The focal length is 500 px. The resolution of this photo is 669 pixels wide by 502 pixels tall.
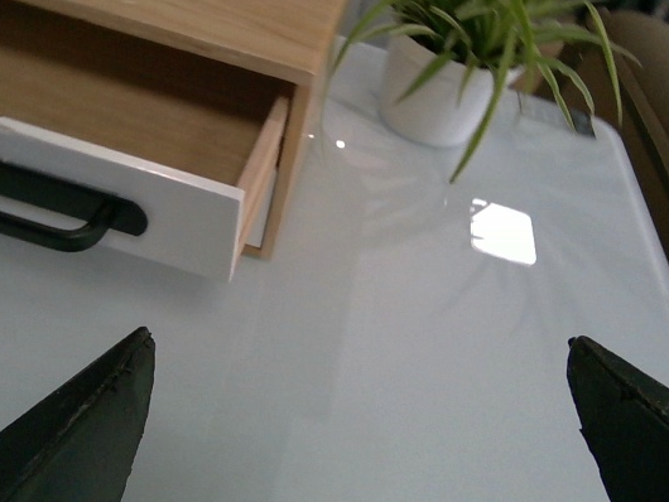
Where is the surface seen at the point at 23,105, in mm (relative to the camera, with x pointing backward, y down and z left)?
(-365, -109, 233)

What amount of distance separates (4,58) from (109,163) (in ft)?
0.727

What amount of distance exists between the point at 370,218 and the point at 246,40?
286 millimetres

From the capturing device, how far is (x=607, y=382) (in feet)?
0.290

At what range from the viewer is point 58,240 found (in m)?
0.268

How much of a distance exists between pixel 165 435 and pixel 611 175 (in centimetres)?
74.7

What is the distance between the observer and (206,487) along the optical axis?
1.168 ft

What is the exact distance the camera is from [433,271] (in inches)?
21.83

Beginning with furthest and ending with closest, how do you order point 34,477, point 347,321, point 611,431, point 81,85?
point 347,321, point 81,85, point 611,431, point 34,477

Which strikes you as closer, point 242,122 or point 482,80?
point 242,122

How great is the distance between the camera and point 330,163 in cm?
63.4

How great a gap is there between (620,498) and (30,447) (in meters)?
0.093

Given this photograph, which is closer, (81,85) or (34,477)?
(34,477)

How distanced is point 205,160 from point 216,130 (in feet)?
0.120

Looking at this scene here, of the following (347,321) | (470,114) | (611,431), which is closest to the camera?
(611,431)

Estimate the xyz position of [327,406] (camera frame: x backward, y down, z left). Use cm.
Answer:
(-42.1, 13.0, 0.6)

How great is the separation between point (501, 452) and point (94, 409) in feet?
1.402

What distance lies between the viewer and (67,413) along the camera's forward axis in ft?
0.239

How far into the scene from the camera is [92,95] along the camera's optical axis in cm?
38.7

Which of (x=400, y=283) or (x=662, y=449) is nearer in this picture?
(x=662, y=449)

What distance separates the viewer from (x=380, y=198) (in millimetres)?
613

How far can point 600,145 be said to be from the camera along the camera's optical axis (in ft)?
2.797

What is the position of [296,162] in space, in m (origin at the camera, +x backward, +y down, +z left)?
(-0.399, -0.071, 0.031)
